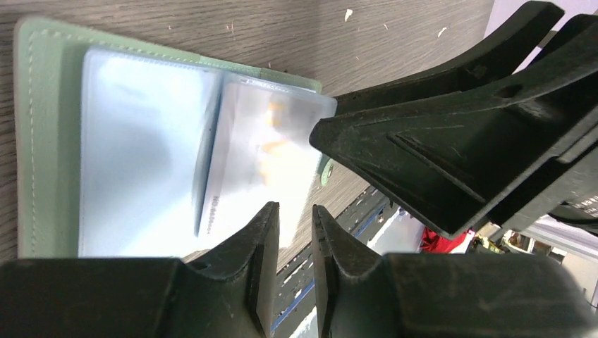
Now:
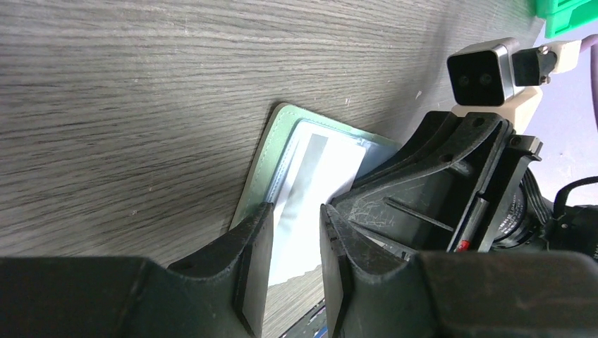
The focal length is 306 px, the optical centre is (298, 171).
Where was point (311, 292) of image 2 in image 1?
hidden
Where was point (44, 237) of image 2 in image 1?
out of view
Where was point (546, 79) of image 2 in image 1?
out of view
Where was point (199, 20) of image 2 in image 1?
out of view
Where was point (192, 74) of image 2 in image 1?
out of view
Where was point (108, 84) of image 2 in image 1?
out of view
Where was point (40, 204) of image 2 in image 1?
out of view
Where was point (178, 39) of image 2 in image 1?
out of view
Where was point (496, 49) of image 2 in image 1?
out of view
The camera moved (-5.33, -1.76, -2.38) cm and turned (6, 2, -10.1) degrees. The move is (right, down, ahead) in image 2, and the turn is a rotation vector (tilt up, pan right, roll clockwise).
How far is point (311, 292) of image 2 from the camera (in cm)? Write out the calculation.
Same point in image 1: hidden, so can't triangulate
Depth: about 25.7 cm
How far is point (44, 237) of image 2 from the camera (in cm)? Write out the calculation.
Same point in image 1: out of view, so can't triangulate
Depth: about 8.4 cm
